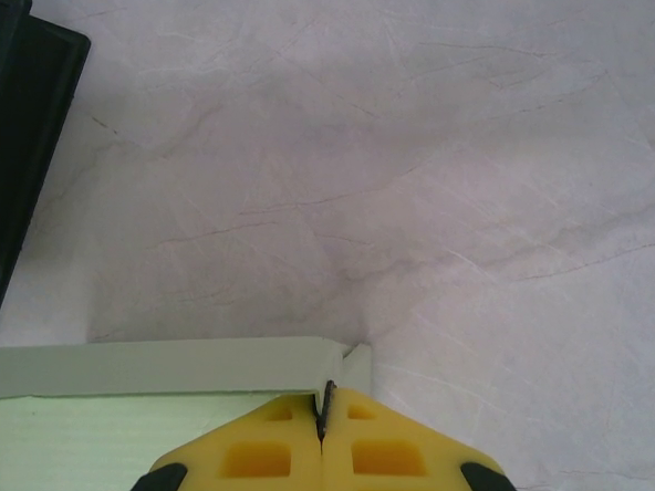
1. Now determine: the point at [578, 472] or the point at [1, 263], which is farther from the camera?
the point at [1, 263]
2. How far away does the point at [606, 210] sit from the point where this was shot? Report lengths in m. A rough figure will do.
0.20m
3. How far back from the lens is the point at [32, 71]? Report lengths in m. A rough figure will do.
0.21m
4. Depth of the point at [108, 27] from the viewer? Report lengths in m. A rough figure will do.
0.23m
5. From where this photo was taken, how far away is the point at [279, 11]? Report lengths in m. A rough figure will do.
0.22m
